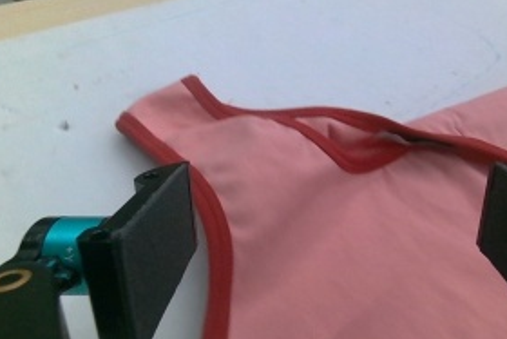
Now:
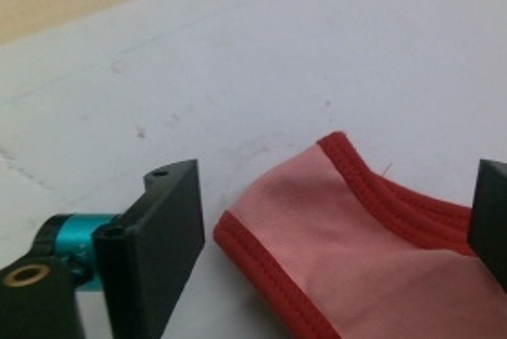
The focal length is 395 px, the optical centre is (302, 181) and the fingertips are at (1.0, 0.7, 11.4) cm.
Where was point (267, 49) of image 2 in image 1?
[161, 47]
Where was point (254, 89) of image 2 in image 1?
[150, 66]
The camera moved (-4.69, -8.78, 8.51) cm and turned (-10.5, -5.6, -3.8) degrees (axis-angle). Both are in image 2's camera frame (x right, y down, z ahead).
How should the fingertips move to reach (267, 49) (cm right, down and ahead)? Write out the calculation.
Match in image 1: (161, 47)
Lens distortion: small
Corrected for the turn = (161, 47) rotated by (10.5, 5.6, 3.8) degrees = (205, -43)
Disparity in y = -43 − 49 = -92 px
Pixels from centre = -43 − 181 = -224 px
Depth = (focal length × move down − pixels from centre × move ahead) ÷ disparity = (395 × (-8.78) − (-224) × 8.51) ÷ (-92) = (-3468.1 − (-1906.24)) ÷ (-92) = -1561.86 ÷ (-92) = 17.0 cm
Right of the camera = (x − centre x) × depth ÷ focal length = (267 − 302) × 17.0 ÷ 395 = -1.5 cm
Down from the camera = (y − centre y) × depth ÷ focal length = (49 − 181) × 17.0 ÷ 395 = -5.7 cm
From the fingertips = (right, down, depth) − fingertips = (-1.5, -5.7, 17.0) − (1.0, 0.7, 11.4) = (-2.5, -6.4, 5.6) cm
Between the fingers? no
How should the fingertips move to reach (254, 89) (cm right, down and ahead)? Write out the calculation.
Match in image 1: (150, 66)
Lens distortion: small
Corrected for the turn = (150, 66) rotated by (10.5, 5.6, 3.8) degrees = (194, -22)
Disparity in y = -22 − 89 = -111 px
Pixels from centre = -22 − 181 = -203 px
Depth = (focal length × move down − pixels from centre × move ahead) ÷ disparity = (395 × (-8.78) − (-203) × 8.51) ÷ (-111) = (-3468.1 − (-1727.53)) ÷ (-111) = -1740.57 ÷ (-111) = 15.7 cm
Right of the camera = (x − centre x) × depth ÷ focal length = (254 − 302) × 15.7 ÷ 395 = -1.9 cm
Down from the camera = (y − centre y) × depth ÷ focal length = (89 − 181) × 15.7 ÷ 395 = -3.7 cm
From the fingertips = (right, down, depth) − fingertips = (-1.9, -3.7, 15.7) − (1.0, 0.7, 11.4) = (-2.9, -4.4, 4.3) cm
Between the fingers? no
